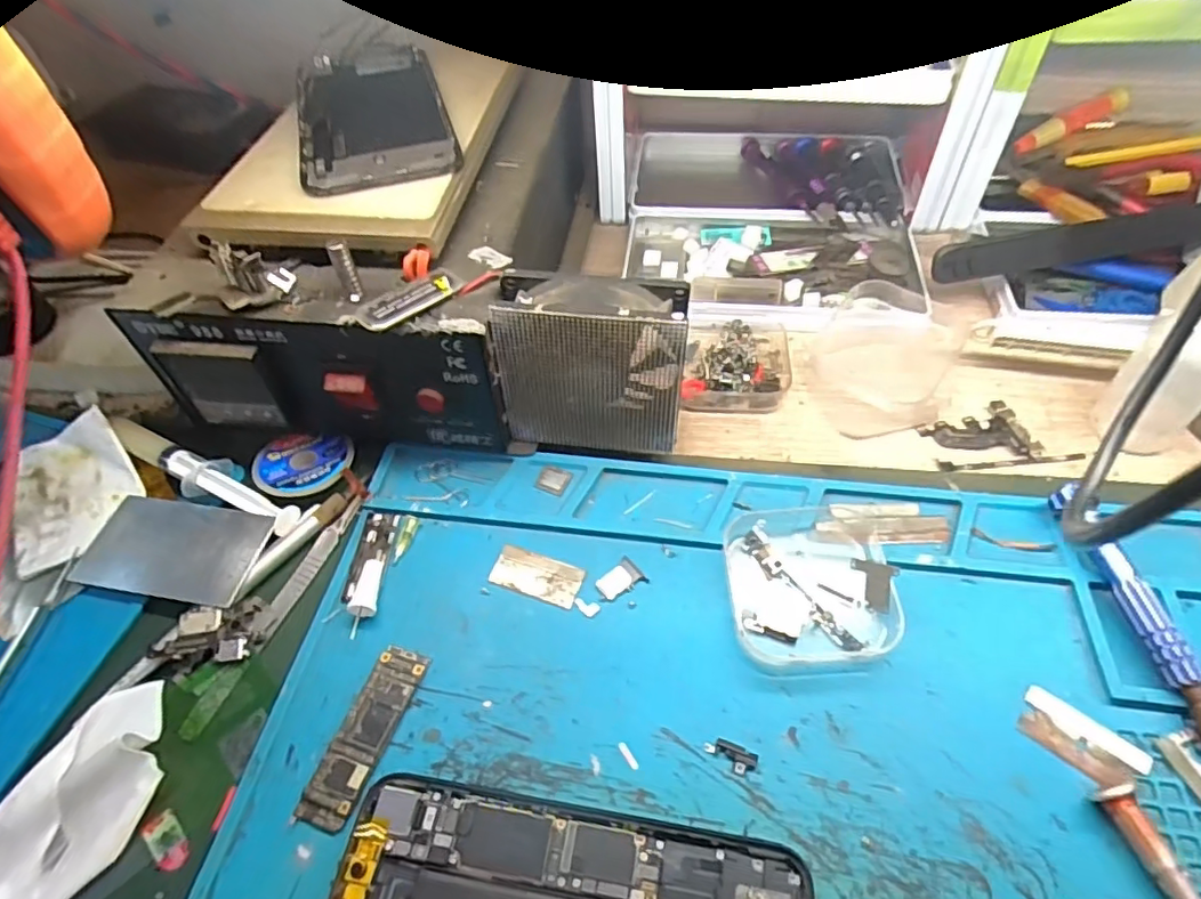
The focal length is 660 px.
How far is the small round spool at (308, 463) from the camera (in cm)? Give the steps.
Edge pixels: (250, 466), (350, 466)
Real span: about 4.8 cm
Span in pixels = 350 - 250 = 100 px
Distance = focal length * real span / span in pixels = 660 * 4.8 / 100 = 31.7 cm
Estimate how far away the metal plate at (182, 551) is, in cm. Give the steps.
Edge pixels: (68, 578), (272, 519)
Real span: about 9.4 cm
Span in pixels = sqrt((272 - 68)^2 + (578 - 519)^2) = 212 px
Distance = focal length * real span / span in pixels = 660 * 9.4 / 212 = 29.3 cm
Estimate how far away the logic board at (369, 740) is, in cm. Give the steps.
Edge pixels: (410, 651), (314, 828)
Real span: about 7.4 cm
Span in pixels = sqrt((410 - 314)^2 + (828 - 651)^2) = 201 px
Distance = focal length * real span / span in pixels = 660 * 7.4 / 201 = 24.3 cm
